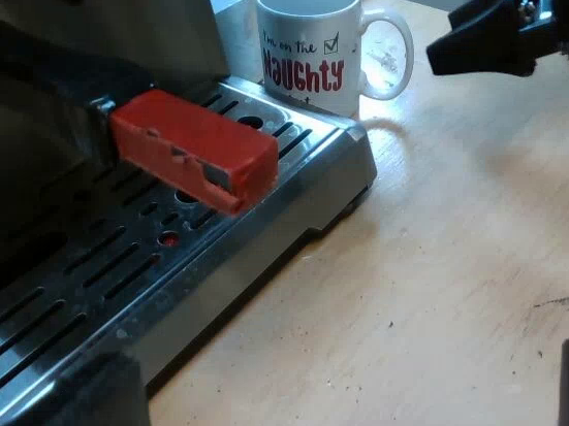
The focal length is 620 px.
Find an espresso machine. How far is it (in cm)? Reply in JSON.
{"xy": [145, 32], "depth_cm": 39.5}
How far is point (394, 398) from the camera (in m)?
0.335
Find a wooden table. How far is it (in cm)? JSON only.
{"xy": [465, 279], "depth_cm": 39.6}
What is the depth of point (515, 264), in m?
0.405
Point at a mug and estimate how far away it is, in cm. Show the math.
Pixel: (310, 53)
Endpoints: (262, 53), (413, 53)
Apparent size = 413 - 262 = 151 px
Physical size: about 11.9 cm
Depth = focal length * physical size / apparent size = 620 * 11.9 / 151 = 48.9 cm
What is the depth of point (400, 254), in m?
0.412
